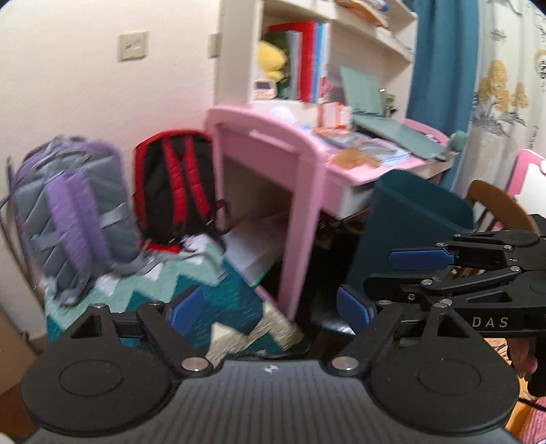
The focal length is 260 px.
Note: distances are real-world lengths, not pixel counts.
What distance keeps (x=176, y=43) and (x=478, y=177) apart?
58.48 inches

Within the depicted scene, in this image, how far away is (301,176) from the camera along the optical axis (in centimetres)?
51.9

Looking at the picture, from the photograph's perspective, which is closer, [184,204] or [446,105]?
[184,204]

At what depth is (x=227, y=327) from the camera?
22.25 inches

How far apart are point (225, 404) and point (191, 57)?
2.816ft

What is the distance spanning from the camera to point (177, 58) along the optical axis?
618mm

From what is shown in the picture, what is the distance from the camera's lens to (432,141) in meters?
0.953

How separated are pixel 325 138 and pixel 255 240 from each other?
0.501m

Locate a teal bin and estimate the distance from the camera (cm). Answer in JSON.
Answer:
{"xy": [410, 232], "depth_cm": 40.0}

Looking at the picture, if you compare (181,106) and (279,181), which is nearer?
(279,181)

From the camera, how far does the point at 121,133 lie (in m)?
0.626

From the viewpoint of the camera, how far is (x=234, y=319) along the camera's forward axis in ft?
1.917

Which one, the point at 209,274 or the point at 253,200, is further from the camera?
the point at 253,200

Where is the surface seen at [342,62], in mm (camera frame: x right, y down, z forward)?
(340, -773, 990)

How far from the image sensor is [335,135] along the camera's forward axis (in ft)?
2.225

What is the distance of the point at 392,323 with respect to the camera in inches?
3.04

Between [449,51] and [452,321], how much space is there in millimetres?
1555

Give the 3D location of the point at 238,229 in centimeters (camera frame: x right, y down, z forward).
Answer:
(-13.2, 1.2, 104.5)
